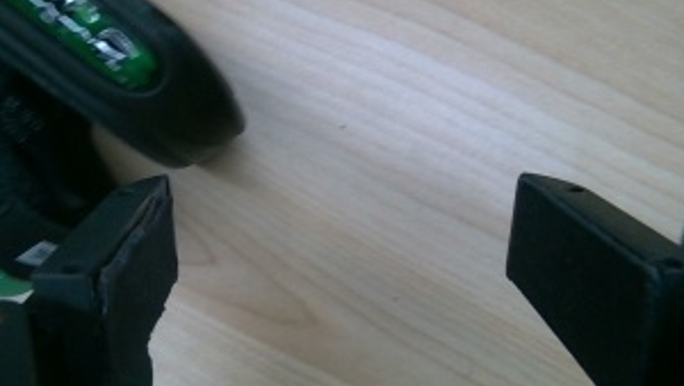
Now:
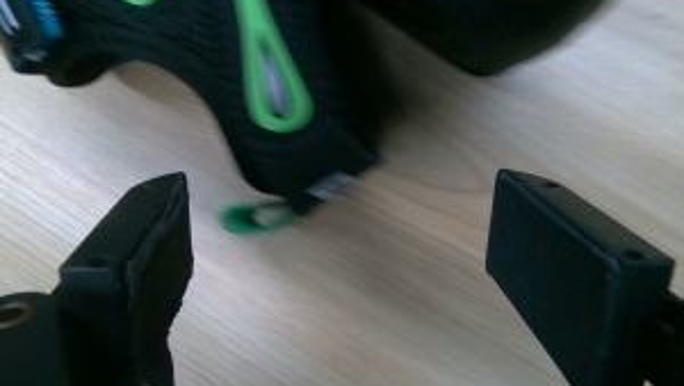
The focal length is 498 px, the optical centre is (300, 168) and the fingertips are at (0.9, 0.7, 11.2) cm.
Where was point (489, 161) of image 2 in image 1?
[214, 238]
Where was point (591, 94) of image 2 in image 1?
[295, 184]
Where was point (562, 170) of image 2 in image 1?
[272, 245]
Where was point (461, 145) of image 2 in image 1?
[193, 225]
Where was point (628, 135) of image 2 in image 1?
[322, 216]
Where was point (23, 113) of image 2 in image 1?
out of view
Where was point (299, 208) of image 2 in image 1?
[17, 273]
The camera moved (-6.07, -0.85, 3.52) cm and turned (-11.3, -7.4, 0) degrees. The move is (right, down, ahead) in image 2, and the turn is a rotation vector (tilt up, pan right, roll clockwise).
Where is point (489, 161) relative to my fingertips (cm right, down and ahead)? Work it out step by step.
Same point in image 1: (214, 238)
Lens distortion: small
With the camera's turn undone = (214, 238) rotated by (11.3, 7.4, 0) degrees = (280, 139)
Shift in x = 280 - 489 = -209 px
Pixels from centre = 280 - 300 = -20 px
Depth = (focal length * move right - pixels from centre * move ahead) / shift = (498 * (-6.07) - (-20) * 3.52) / (-209) = (-3022.86 - (-70.4)) / (-209) = -2952.46 / (-209) = 14.1 cm
Right of the camera = (x - centre x) * depth / focal length = (489 - 300) * 14.1 / 498 = 5.4 cm
Down from the camera = (y - centre y) * depth / focal length = (161 - 168) * 14.1 / 498 = -0.2 cm
From the fingertips = (right, down, depth) - fingertips = (5.4, -0.2, 14.1) - (0.9, 0.7, 11.2) = (4.5, -0.9, 2.9) cm
If I closed now, would that point be between the fingertips? no
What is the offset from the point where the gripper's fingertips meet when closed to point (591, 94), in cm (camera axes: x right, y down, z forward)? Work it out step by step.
Same point in image 1: (295, 184)
Lens distortion: small
With the camera's turn undone = (295, 184) rotated by (11.3, 7.4, 0) degrees = (360, 85)
Shift in x = 360 - 591 = -231 px
Pixels from centre = 360 - 300 = 60 px
Depth = (focal length * move right - pixels from centre * move ahead) / shift = (498 * (-6.07) - 60 * 3.52) / (-231) = (-3022.86 - 211.2) / (-231) = -3234.06 / (-231) = 14.0 cm
Right of the camera = (x - centre x) * depth / focal length = (591 - 300) * 14.0 / 498 = 8.2 cm
Down from the camera = (y - centre y) * depth / focal length = (94 - 168) * 14.0 / 498 = -2.1 cm
From the fingertips = (right, down, depth) - fingertips = (8.2, -2.1, 14.0) - (0.9, 0.7, 11.2) = (7.3, -2.8, 2.8) cm
If I closed now, would that point be between the fingertips? no
